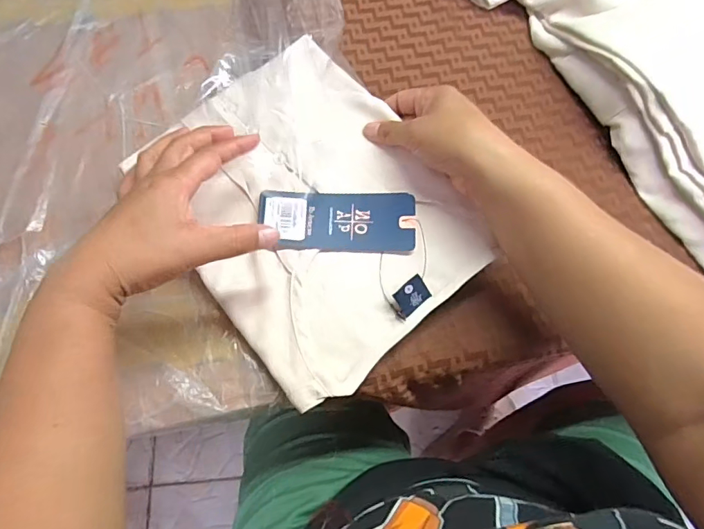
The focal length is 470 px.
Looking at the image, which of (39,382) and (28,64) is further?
(28,64)

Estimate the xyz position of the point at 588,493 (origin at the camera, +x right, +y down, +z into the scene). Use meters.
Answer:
(0.172, 0.166, 0.350)

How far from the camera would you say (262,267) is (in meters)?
0.356

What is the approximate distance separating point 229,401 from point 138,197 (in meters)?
0.162

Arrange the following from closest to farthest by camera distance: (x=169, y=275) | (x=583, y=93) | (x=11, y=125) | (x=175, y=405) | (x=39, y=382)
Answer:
(x=39, y=382) → (x=169, y=275) → (x=175, y=405) → (x=11, y=125) → (x=583, y=93)

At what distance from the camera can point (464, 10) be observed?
0.499 m

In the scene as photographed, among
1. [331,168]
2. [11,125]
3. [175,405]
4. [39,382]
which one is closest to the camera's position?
[39,382]

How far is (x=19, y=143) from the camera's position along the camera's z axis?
41.0 centimetres

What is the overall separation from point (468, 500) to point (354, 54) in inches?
15.95

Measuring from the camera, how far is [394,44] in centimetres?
48.0

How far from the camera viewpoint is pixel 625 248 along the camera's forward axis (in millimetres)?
285

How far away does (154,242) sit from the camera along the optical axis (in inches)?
10.36

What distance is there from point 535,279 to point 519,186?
2.53 inches

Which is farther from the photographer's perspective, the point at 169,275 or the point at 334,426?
the point at 334,426

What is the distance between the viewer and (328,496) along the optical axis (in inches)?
16.96

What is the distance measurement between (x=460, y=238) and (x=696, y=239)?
21.9cm

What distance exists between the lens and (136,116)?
1.413 ft

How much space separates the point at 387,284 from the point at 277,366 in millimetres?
101

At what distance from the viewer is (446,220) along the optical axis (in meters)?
0.357

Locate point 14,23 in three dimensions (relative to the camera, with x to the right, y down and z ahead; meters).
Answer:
(-0.339, -0.242, 0.449)

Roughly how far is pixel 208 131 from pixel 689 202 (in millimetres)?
404

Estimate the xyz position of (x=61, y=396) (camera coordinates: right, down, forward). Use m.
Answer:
(-0.148, 0.067, 0.233)

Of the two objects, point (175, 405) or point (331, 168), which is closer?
point (175, 405)
